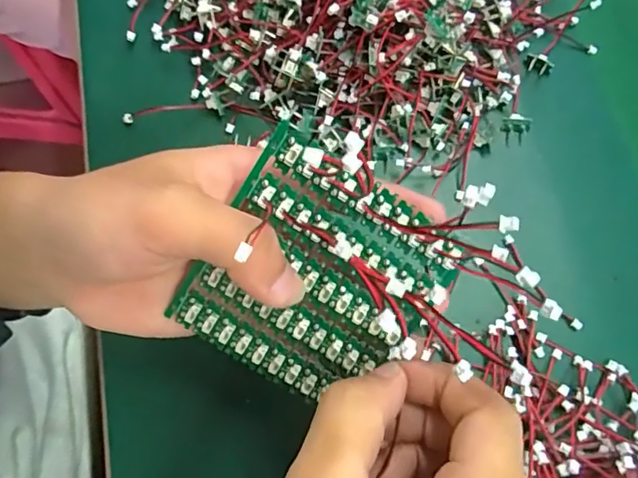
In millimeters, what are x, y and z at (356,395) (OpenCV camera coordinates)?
(12, 49, 166)

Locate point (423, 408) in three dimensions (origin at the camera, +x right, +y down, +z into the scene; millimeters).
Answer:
(36, 58, 182)

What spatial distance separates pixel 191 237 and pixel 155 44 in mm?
193

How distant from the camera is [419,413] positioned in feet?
0.60

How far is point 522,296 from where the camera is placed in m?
0.26

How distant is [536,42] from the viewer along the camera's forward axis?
0.31 meters

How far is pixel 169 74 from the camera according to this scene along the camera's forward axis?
31.6 cm

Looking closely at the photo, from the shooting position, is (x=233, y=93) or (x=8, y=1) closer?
(x=233, y=93)

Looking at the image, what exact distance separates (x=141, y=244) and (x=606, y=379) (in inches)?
8.73

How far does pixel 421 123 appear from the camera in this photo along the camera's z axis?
29.6 cm

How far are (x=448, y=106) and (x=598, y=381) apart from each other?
0.16m

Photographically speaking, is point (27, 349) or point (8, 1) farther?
point (8, 1)

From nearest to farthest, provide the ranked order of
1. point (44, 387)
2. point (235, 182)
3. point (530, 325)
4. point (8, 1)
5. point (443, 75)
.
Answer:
1. point (235, 182)
2. point (530, 325)
3. point (443, 75)
4. point (44, 387)
5. point (8, 1)

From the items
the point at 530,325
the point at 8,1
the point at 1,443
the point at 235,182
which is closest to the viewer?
the point at 235,182

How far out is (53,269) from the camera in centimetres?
20.0

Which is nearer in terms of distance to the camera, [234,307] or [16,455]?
[234,307]

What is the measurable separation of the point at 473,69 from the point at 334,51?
79mm

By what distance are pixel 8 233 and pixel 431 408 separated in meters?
0.17

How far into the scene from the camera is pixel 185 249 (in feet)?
0.57

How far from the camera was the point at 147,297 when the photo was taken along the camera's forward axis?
0.20m

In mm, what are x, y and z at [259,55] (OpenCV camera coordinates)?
(-33, -102, 297)

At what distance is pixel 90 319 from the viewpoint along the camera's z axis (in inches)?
8.28

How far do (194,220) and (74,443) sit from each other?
0.27m
